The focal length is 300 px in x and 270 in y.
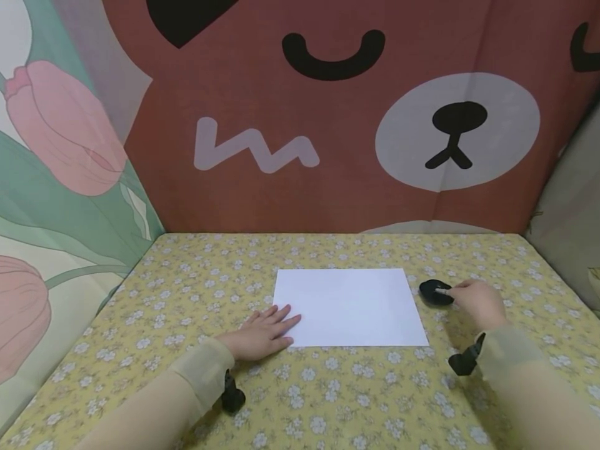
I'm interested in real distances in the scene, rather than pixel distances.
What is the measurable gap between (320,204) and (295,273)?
0.209 meters

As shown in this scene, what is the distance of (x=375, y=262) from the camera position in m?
0.716

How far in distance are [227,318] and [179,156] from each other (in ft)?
1.385

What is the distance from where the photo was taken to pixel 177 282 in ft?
2.315

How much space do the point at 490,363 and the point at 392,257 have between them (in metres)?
0.364

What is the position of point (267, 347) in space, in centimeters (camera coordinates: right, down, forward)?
(-5.4, 23.0, 50.5)

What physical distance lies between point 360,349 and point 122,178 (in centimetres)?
66.4

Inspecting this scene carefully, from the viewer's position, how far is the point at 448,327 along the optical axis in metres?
0.553

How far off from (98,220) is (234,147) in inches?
13.23

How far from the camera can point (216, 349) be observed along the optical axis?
0.445 m

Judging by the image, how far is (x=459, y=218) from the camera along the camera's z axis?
0.768 m

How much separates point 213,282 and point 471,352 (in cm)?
53.0

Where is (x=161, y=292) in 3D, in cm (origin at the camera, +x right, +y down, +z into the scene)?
(-31.0, 16.8, 68.0)

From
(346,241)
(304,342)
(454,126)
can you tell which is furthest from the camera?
(346,241)

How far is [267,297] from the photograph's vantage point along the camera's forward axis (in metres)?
0.644

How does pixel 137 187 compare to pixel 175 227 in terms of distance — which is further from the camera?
pixel 175 227

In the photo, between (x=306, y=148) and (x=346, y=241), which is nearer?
(x=306, y=148)

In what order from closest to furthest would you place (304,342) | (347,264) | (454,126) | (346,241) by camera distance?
(304,342) < (454,126) < (347,264) < (346,241)

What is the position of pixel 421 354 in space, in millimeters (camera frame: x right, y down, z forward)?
(215, 254, 513)

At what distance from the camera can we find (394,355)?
0.515 m

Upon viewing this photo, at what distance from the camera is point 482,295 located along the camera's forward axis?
46.6 cm

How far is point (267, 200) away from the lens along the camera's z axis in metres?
0.777
